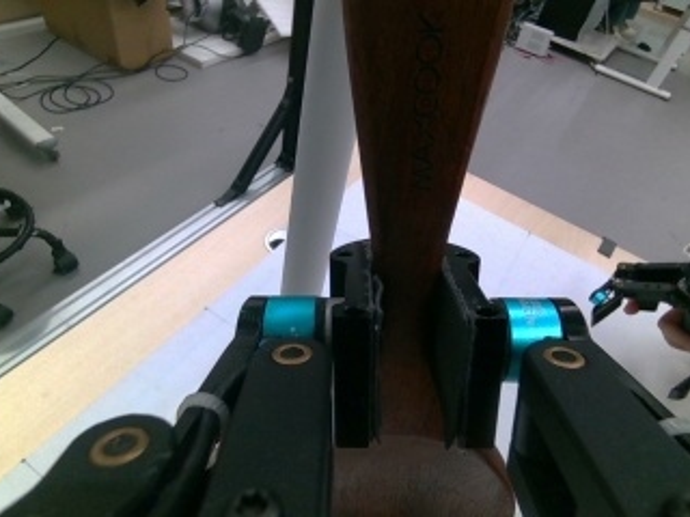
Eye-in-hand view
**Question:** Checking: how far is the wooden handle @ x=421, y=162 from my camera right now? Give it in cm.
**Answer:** Maybe 7.5cm.

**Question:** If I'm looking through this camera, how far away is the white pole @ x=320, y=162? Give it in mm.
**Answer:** Approximately 151mm.

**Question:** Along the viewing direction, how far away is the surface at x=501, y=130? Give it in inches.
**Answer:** 88.7in.

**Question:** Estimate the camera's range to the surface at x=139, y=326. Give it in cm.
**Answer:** Estimated at 48.1cm.

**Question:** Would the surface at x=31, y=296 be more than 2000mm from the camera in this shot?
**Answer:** no

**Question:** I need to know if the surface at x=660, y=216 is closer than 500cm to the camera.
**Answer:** yes

